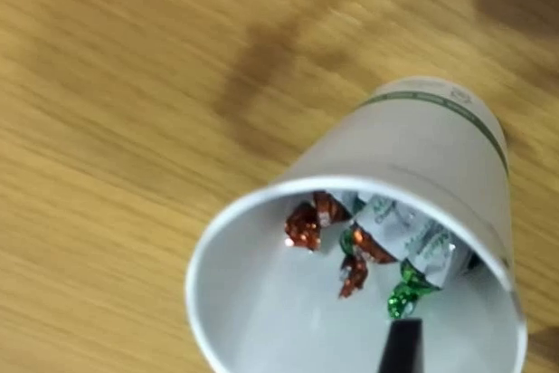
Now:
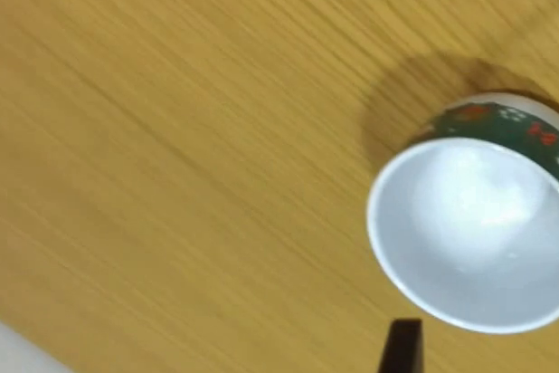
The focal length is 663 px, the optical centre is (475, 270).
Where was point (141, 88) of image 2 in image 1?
out of view
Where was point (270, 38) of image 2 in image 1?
hidden
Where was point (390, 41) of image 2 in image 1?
hidden
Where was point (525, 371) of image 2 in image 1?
out of view
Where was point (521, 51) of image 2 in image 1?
out of view
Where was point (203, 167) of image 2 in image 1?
out of view
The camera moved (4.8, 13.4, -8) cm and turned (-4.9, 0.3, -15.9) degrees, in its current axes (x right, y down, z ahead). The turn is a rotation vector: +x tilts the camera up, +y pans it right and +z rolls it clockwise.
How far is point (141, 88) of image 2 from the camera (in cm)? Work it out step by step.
Match in image 1: out of view, so can't triangulate
Depth by eye ≈ 45.9 cm
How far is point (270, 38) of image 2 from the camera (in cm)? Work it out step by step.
Match in image 1: hidden, so can't triangulate
Depth by eye ≈ 40.8 cm
